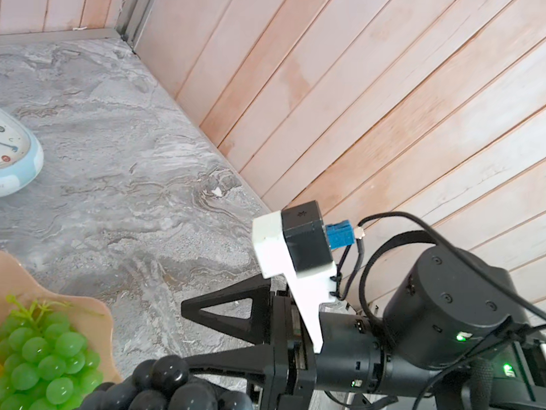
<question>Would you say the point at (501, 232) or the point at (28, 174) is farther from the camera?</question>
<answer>I'd go with the point at (501, 232).</answer>
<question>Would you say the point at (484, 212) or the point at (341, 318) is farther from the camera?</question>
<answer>I'd go with the point at (484, 212).</answer>
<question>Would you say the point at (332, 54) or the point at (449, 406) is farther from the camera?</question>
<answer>I'd go with the point at (332, 54).</answer>
